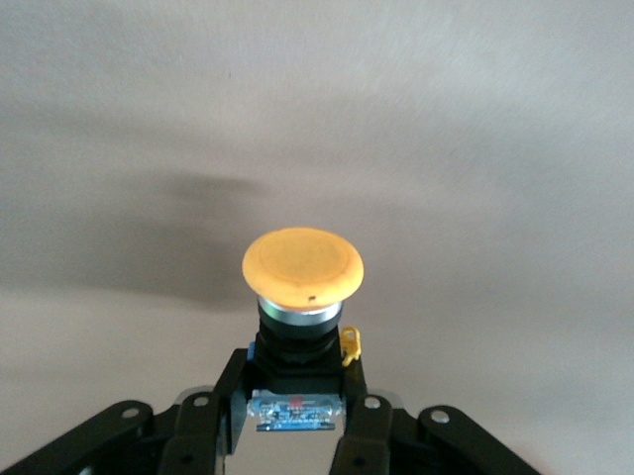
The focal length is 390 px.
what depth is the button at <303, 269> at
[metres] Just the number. 0.120
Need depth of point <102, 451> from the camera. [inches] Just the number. 3.7
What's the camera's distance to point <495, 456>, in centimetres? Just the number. 9.3
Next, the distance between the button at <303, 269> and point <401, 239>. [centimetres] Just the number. 12.2
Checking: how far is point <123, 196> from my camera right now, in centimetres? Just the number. 19.4
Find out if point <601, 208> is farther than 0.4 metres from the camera No.
